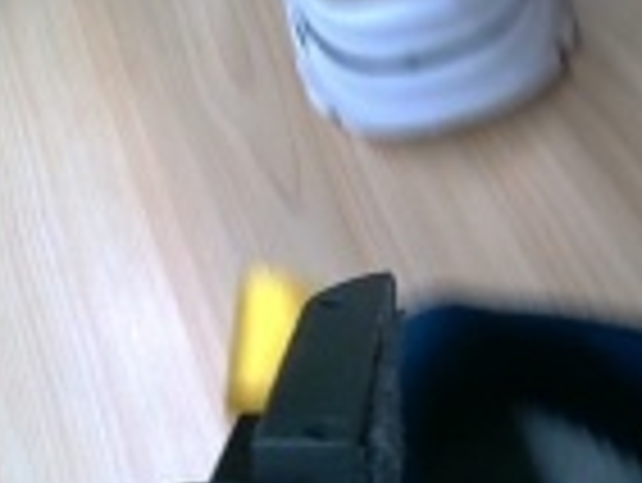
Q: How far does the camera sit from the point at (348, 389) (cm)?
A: 8.1 centimeters.
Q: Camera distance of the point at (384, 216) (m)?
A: 0.283 meters.
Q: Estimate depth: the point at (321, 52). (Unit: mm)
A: 283 millimeters.
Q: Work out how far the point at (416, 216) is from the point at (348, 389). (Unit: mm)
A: 201 millimeters.
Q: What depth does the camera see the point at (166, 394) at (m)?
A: 0.276 meters.
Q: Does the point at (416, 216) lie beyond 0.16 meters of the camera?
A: Yep.
